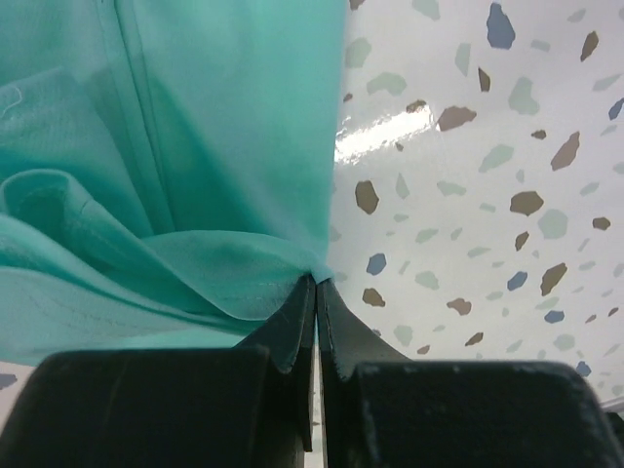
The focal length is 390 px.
Prompt: Work out how far the spot at 110,279 is from the camera's viewpoint. Use cm.
Response: 17.6 cm.

Prompt: Work out how far the spot at 97,126 is from the camera's viewpoint. Use cm.
Response: 17.5 cm.

Prompt: Work out how far the spot at 196,292 is from the camera's viewpoint. Use cm.
Response: 17.5 cm.

